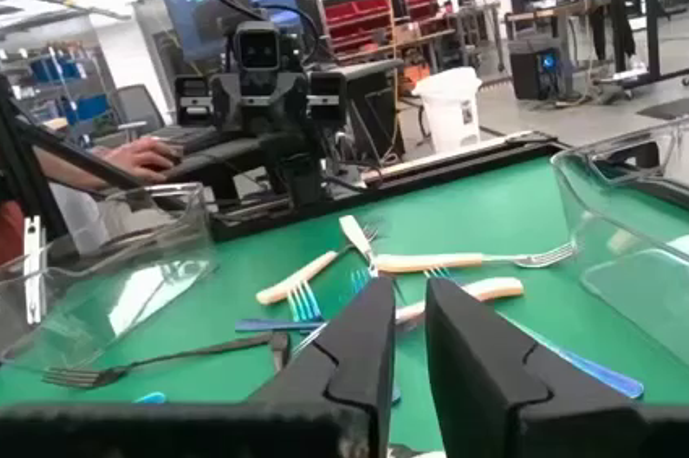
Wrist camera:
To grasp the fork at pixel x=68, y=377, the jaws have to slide left.
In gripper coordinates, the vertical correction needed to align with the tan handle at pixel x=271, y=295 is 19.5 centimeters down.
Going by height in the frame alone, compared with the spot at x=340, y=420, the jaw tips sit higher.
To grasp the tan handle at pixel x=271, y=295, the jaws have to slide left.
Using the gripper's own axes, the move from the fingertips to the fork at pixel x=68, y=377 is 25.8 centimeters left, 24.1 centimeters down and 27.7 centimeters forward.
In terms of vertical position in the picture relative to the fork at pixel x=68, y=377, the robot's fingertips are further up.
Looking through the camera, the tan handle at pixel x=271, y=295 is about 49.9 centimeters away.
